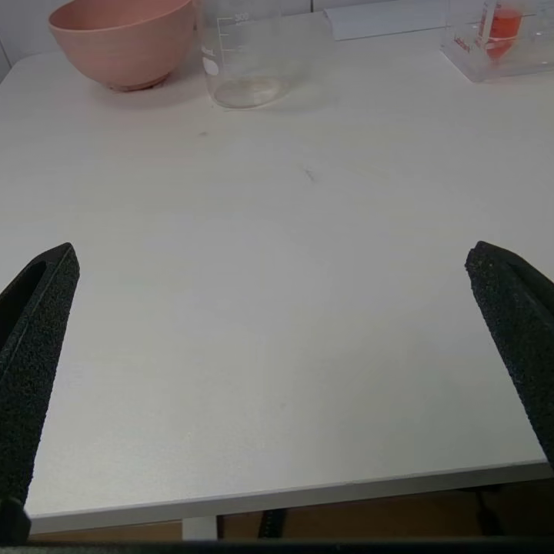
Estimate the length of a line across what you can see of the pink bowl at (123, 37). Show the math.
Actual size ≈ 12.6 cm
Edges: (59, 45), (191, 45)
Apparent size = 191 − 59 = 132 px
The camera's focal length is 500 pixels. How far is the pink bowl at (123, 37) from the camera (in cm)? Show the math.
Distance from the camera = focal length × actual size ÷ apparent size = 500 × 12.6 ÷ 132 = 47.7 cm
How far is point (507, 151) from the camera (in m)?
0.355
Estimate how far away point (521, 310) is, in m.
0.097
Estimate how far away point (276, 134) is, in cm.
41.0
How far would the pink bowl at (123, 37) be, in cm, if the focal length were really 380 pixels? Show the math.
Distance from the camera = focal length × actual size ÷ apparent size = 380 × 12.6 ÷ 132 = 36.3 cm
